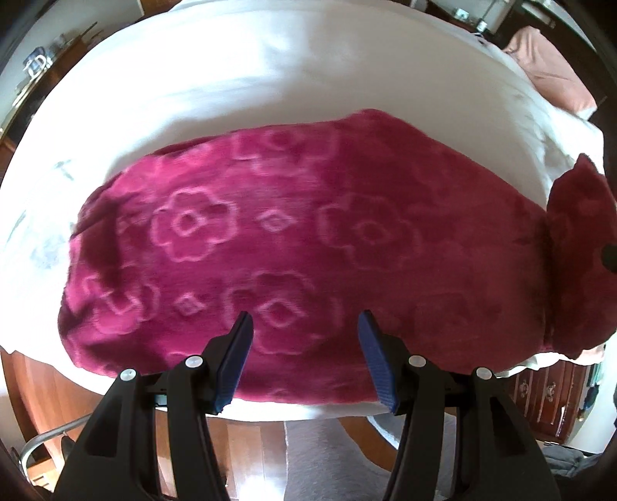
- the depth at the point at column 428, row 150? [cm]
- 21.0 cm
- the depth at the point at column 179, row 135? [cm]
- 26.7 cm
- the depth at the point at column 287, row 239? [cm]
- 21.8 cm
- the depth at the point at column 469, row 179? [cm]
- 22.2 cm
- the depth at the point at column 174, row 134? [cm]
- 26.7 cm
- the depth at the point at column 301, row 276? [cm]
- 21.3 cm
